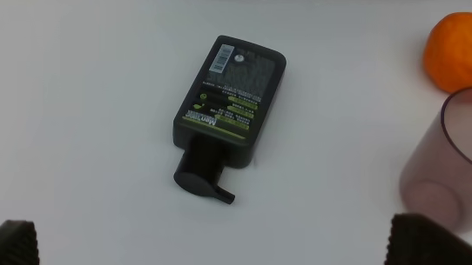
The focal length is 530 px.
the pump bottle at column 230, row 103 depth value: 41.6 centimetres
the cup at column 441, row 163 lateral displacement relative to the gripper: right 15.6 centimetres
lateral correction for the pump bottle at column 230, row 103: right 2.4 centimetres
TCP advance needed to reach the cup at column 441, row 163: 20.2 centimetres
